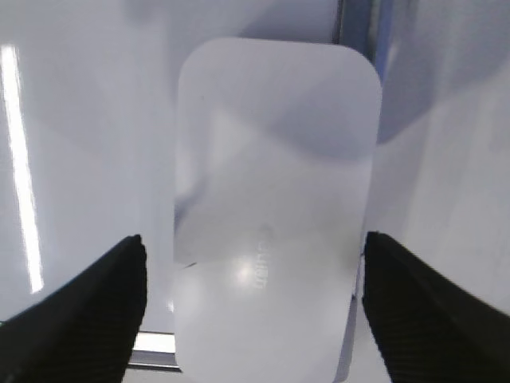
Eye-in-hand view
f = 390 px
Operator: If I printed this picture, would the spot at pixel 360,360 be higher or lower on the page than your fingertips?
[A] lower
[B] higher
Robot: A
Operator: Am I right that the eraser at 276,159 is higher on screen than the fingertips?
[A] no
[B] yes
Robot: B
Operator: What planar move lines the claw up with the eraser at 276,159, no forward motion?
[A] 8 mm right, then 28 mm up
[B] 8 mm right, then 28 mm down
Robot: A
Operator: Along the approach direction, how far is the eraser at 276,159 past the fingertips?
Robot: 14 mm.
